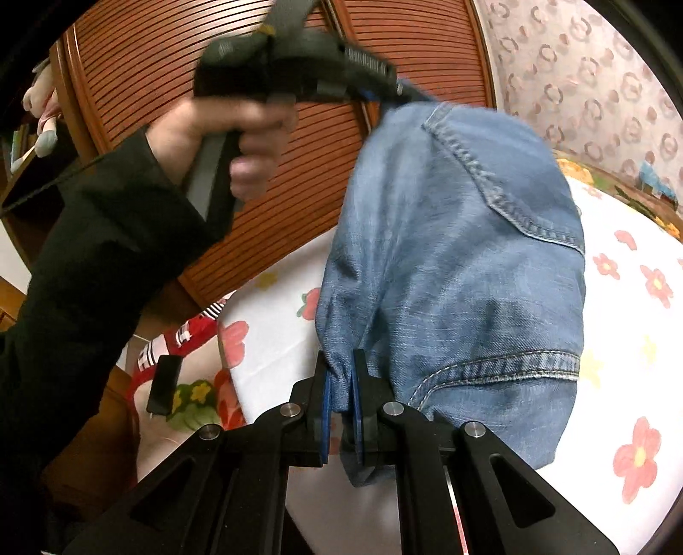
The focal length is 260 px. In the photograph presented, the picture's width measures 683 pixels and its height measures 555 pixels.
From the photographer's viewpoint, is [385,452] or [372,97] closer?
[385,452]

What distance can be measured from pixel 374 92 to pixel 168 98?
1.824 ft

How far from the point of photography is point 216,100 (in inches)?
4.28

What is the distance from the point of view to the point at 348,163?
26.52 inches

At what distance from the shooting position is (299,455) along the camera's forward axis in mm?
65

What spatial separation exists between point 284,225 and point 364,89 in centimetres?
57.9

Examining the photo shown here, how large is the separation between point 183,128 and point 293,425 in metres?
0.16

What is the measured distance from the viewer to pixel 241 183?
149 mm

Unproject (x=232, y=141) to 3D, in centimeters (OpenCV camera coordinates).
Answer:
(-6.1, -9.1, 13.1)

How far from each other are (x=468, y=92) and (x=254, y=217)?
93.3 centimetres

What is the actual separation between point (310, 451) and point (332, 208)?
2.370ft

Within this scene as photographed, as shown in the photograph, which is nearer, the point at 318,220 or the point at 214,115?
the point at 214,115

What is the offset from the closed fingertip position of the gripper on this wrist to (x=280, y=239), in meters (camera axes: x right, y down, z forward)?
(-0.148, -0.188, 0.565)

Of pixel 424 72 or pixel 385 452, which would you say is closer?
pixel 385 452

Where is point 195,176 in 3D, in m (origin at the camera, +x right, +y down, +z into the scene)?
(-0.083, -0.071, 0.132)

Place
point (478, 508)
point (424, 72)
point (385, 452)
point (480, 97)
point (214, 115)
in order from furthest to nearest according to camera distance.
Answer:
1. point (480, 97)
2. point (424, 72)
3. point (214, 115)
4. point (385, 452)
5. point (478, 508)

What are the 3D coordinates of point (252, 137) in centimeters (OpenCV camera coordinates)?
(-4.9, -9.3, 13.3)

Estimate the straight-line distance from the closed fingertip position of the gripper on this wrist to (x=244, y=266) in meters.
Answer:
0.61

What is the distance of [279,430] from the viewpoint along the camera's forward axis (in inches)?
2.73

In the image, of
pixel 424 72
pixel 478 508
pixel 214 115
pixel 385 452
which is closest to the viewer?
pixel 478 508

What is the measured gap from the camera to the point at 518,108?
1303 mm

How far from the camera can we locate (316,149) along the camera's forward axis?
0.60m

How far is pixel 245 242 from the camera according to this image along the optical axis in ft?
2.10

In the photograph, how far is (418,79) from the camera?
0.61m

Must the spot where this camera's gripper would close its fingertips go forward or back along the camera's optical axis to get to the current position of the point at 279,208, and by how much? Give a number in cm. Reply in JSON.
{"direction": "forward", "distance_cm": 51.5}

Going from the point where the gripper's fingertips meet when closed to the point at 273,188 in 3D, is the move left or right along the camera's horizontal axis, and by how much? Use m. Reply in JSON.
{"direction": "left", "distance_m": 0.153}

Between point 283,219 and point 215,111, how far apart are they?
1.861 ft
